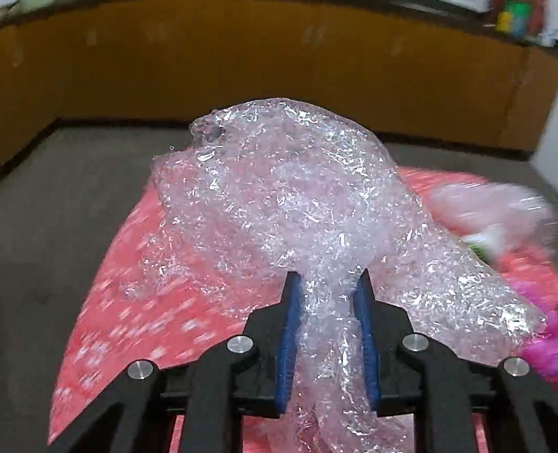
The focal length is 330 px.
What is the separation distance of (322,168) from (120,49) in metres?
1.66

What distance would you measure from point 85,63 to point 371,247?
6.014 ft

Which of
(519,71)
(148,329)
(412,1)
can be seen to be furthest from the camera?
(412,1)

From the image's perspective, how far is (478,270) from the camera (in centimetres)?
12.9

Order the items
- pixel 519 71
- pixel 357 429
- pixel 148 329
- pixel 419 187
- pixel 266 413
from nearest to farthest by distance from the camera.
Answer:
pixel 266 413 < pixel 357 429 < pixel 148 329 < pixel 419 187 < pixel 519 71

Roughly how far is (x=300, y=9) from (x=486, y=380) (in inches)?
60.00

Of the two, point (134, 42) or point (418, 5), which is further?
point (418, 5)

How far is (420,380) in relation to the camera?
2.60 inches

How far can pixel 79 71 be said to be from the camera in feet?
4.55

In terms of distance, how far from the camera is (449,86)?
1396mm

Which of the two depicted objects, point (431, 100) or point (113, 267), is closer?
point (113, 267)

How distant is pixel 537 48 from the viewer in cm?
115.8

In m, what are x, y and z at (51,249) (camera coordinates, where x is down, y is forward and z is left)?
(0.098, 0.982, 0.820)

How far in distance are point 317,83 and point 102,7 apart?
1.17 meters

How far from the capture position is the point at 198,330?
0.27 metres

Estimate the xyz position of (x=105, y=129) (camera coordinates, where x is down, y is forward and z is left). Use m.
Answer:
(-0.519, 1.647, 1.007)

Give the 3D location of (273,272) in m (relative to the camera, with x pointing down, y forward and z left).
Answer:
(0.018, 0.132, 0.002)

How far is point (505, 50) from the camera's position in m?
1.22

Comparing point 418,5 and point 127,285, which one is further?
point 418,5

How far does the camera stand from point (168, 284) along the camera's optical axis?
0.31 metres

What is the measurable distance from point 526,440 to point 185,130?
1.78 metres

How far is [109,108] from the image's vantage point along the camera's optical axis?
1.54m

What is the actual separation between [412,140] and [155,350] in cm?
174.4
